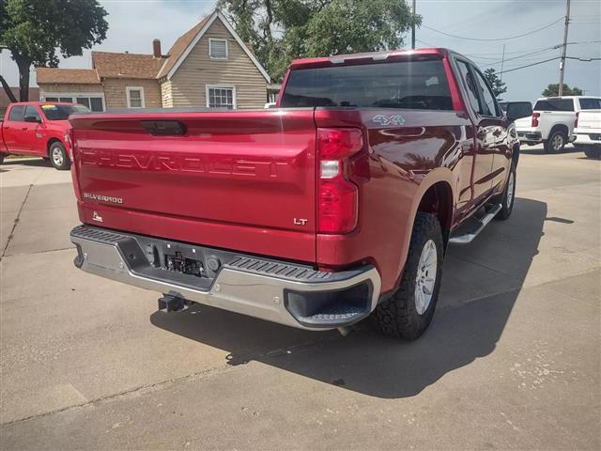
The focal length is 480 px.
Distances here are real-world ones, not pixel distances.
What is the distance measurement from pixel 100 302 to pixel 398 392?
107 inches

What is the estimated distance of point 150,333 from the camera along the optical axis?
3576mm

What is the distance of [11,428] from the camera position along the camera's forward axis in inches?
99.0

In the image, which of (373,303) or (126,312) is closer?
(373,303)

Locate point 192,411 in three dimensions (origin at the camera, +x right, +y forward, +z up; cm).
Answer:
(-60, 263, -103)

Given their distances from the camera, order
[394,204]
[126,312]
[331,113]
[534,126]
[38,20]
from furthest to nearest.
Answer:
[38,20], [534,126], [126,312], [394,204], [331,113]

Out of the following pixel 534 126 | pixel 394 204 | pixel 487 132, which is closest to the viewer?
pixel 394 204

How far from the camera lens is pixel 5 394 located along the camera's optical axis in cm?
282

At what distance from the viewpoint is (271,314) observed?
2.45m

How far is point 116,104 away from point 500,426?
25.5 metres

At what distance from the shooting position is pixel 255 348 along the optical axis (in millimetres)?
3322

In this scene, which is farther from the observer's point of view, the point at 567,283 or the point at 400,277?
the point at 567,283

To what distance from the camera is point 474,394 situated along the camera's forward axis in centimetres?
276

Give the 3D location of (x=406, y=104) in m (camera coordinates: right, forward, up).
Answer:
(0.94, 4.21, 1.07)

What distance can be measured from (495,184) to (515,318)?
7.58ft

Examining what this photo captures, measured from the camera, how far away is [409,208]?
2809 millimetres

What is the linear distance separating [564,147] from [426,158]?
19482 millimetres

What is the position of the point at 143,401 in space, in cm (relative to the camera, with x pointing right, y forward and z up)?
(-90, 273, -101)

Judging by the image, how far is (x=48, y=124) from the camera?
1330 centimetres

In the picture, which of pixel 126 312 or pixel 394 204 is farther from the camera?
pixel 126 312

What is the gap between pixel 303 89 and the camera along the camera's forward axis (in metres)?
4.72

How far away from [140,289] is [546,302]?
142 inches

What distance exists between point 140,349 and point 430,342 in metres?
2.04
